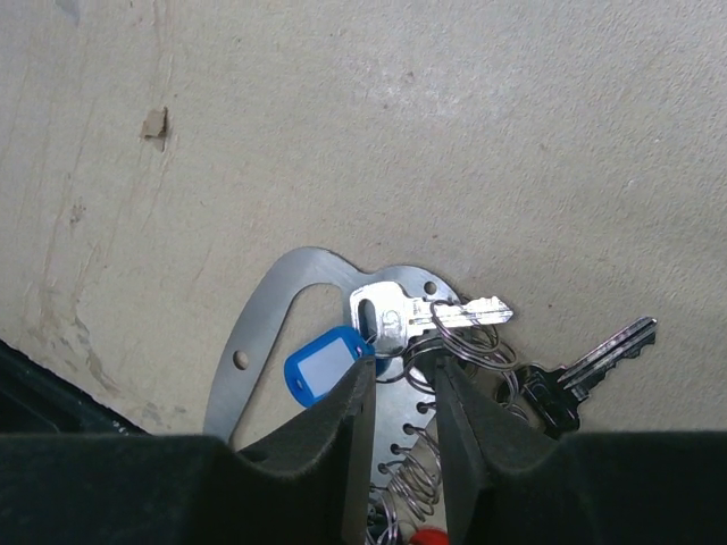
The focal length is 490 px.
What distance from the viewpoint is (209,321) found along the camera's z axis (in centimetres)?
20.7

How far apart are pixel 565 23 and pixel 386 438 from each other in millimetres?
140

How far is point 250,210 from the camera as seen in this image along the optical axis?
0.184m

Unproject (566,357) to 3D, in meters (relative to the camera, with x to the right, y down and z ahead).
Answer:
(0.060, 0.025, 0.141)

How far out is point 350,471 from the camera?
0.081 m

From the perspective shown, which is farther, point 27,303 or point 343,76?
point 27,303

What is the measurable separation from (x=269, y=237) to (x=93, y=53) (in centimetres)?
10.5

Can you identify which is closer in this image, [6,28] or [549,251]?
[549,251]

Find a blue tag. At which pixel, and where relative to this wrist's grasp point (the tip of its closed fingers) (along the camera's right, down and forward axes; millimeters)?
[322,366], offset (-28, 6, 33)

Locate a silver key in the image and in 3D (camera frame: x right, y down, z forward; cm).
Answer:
[420, 316], at (1.9, 1.4, 15.6)

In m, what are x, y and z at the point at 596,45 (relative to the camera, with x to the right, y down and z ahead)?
(0.059, -0.058, 0.120)

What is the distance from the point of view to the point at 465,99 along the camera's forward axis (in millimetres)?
139

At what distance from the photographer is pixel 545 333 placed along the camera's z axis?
0.466 feet

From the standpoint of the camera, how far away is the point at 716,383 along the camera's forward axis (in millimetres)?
123

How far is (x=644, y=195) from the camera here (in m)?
0.122

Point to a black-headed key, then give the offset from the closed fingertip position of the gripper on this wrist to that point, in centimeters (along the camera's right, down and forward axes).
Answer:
(574, 375), offset (4.9, 0.2, -0.8)

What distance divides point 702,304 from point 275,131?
0.462 feet

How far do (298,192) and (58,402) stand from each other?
0.190 meters

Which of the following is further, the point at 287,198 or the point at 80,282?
the point at 80,282

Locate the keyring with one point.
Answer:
(475, 343)

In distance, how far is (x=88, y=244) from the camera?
23.3cm
